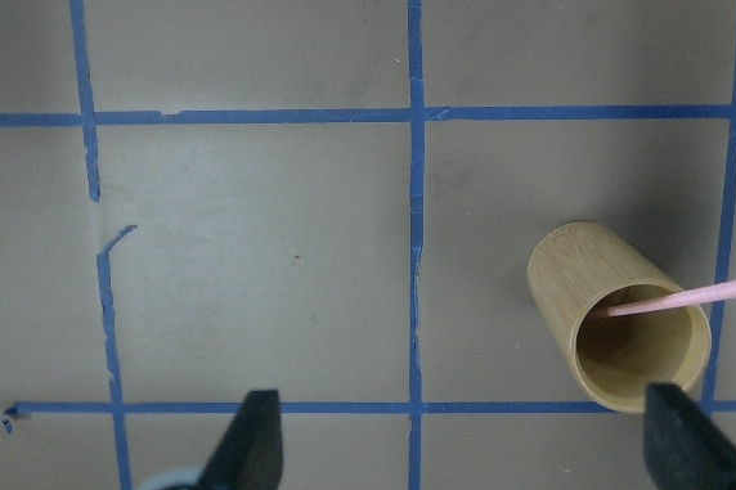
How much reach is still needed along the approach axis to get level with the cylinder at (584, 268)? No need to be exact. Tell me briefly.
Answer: About 0.21 m along the axis.
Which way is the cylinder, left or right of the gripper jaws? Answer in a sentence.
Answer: For the cylinder, it's right.
